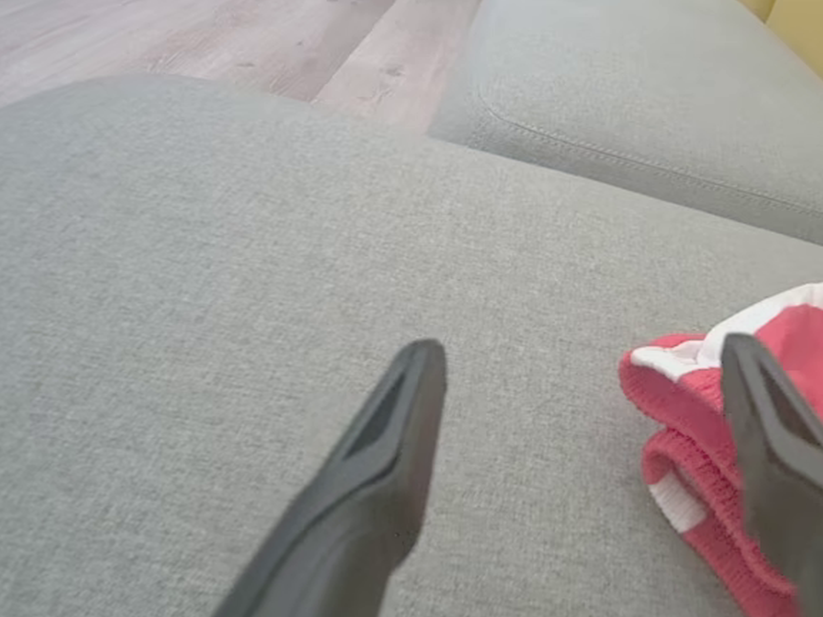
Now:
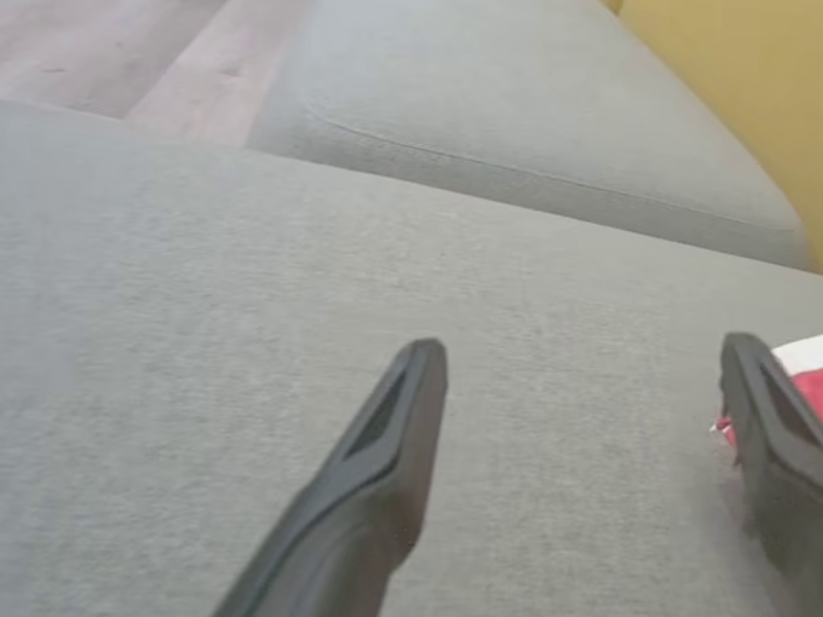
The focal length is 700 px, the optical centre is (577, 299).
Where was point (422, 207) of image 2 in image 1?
[606, 202]
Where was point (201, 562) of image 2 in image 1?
[459, 489]
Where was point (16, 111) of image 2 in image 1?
[263, 99]
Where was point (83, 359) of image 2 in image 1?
[349, 312]
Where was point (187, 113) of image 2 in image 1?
[356, 107]
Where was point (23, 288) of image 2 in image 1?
[295, 249]
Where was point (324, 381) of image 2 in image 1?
[543, 348]
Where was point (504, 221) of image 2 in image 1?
[679, 219]
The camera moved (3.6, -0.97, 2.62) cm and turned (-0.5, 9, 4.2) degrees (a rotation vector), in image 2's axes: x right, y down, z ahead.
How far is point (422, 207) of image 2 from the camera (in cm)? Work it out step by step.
Match in image 1: (606, 202)
Lens distortion: small
Without the rotation = (606, 202) rotated by (0.5, -9, -4.2) degrees = (488, 197)
Parallax in x = 488 - 422 = 66 px
Pixels from centre = 488 - 577 = -89 px
Depth = (focal length * move right - pixels from centre * move ahead) / parallax = (700 * 3.6 - (-89) * 2.62) / 66 = (2520 - (-233.18)) / 66 = 2753.18 / 66 = 41.7 cm
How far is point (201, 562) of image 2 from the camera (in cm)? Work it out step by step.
Match in image 1: (459, 489)
Lens distortion: small
Without the rotation = (459, 489) rotated by (0.5, -9, -4.2) degrees = (357, 502)
Parallax in x = 357 - 201 = 156 px
Pixels from centre = 357 - 577 = -220 px
Depth = (focal length * move right - pixels from centre * move ahead) / parallax = (700 * 3.6 - (-220) * 2.62) / 156 = (2520 - (-576.4)) / 156 = 3096.4 / 156 = 19.8 cm
